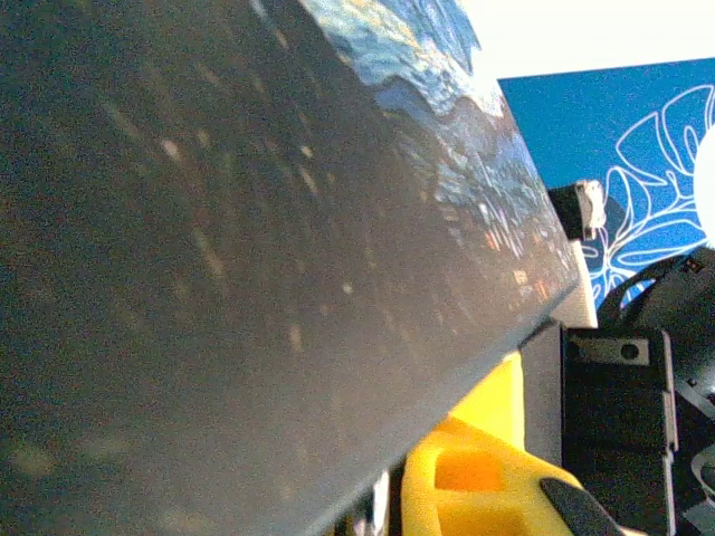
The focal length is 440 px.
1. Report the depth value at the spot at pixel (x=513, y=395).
11.4 centimetres
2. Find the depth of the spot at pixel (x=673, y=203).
56.4 centimetres
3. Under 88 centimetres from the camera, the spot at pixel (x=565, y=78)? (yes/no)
yes
